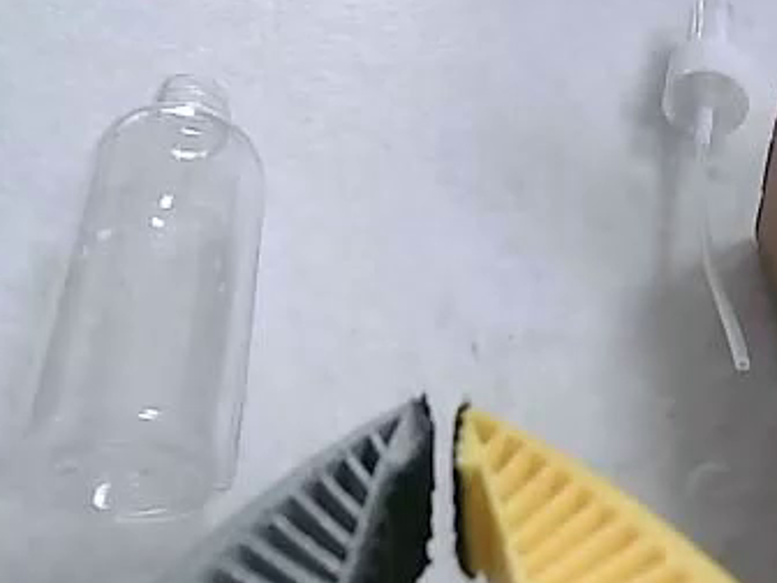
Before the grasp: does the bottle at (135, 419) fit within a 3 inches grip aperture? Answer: yes
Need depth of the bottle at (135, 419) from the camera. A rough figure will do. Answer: ~9 inches
